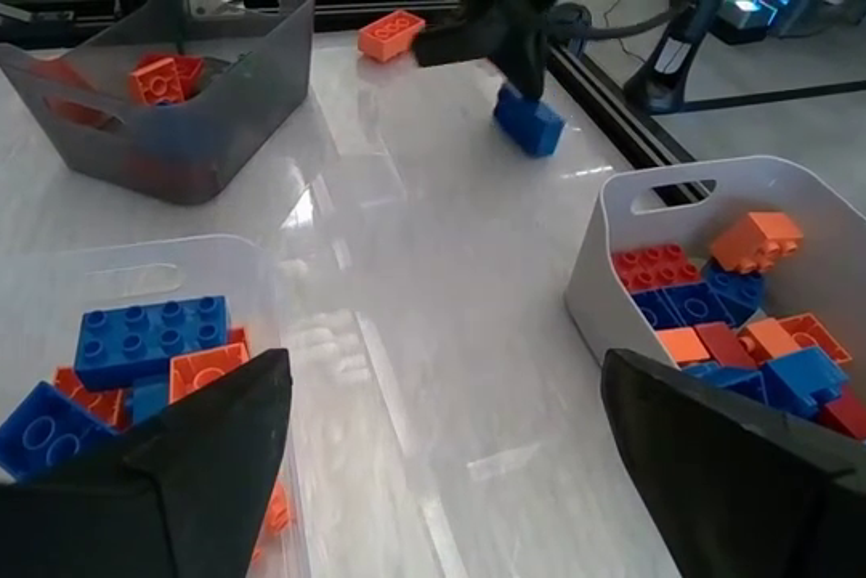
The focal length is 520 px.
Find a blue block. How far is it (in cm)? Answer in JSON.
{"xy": [530, 122], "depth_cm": 41.6}
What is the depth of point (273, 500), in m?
0.21
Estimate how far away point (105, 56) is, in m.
0.39
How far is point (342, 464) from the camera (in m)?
0.25
